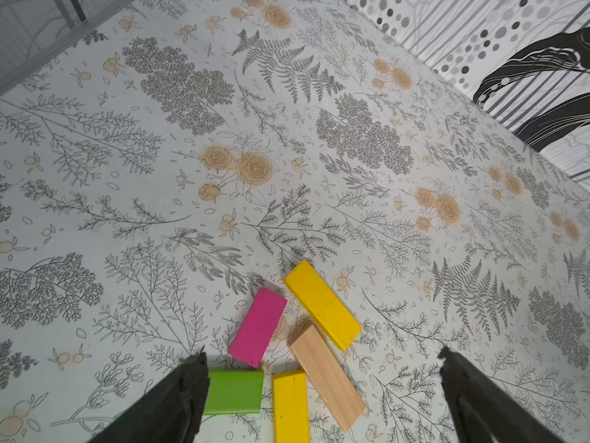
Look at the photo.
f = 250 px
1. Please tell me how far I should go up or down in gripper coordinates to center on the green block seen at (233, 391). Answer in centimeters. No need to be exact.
down: 13
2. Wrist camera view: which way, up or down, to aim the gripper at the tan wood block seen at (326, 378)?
down
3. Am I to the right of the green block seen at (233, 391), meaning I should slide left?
yep
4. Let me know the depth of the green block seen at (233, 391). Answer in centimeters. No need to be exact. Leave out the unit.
21
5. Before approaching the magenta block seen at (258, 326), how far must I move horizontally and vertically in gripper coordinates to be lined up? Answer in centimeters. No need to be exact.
left: 6 / down: 10
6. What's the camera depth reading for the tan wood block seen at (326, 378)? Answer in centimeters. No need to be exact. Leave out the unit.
24
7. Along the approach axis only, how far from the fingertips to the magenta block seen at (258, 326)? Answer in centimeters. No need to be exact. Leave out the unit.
10
